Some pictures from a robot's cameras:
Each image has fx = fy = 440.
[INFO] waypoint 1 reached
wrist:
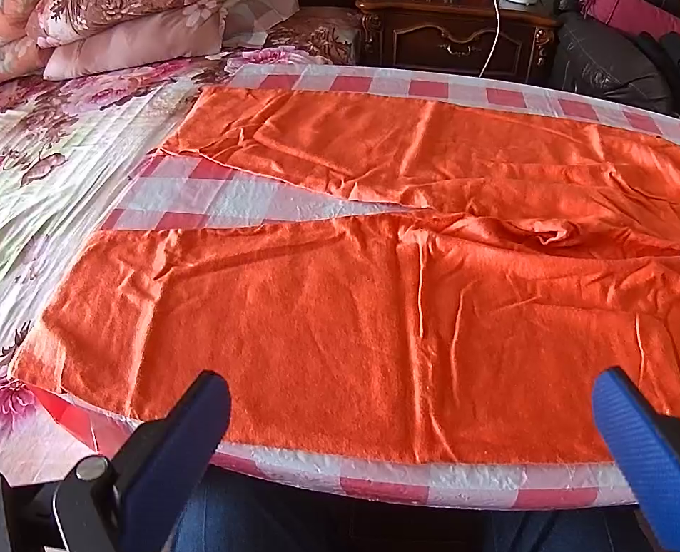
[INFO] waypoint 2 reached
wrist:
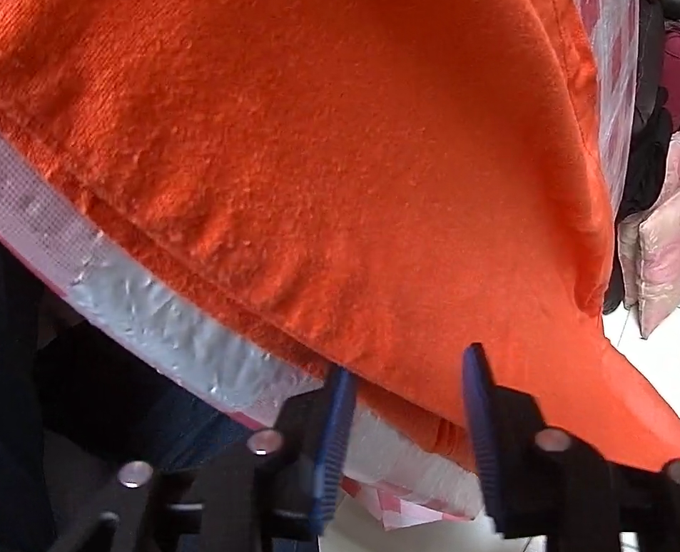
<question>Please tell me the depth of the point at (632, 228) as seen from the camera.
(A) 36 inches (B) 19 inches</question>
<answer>(A) 36 inches</answer>
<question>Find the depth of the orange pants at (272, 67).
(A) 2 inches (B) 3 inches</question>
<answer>(B) 3 inches</answer>
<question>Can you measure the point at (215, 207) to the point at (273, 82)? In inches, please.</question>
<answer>1 inch.</answer>
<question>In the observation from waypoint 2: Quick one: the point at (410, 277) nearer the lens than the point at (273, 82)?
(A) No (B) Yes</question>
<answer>(A) No</answer>
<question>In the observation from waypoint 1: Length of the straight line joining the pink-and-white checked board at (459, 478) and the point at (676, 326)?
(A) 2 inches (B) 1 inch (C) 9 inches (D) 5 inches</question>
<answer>(C) 9 inches</answer>
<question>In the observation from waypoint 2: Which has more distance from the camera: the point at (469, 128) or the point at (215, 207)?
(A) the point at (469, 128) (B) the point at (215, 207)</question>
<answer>(A) the point at (469, 128)</answer>
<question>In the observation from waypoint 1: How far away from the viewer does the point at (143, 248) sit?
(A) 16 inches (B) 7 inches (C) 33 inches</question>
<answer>(A) 16 inches</answer>
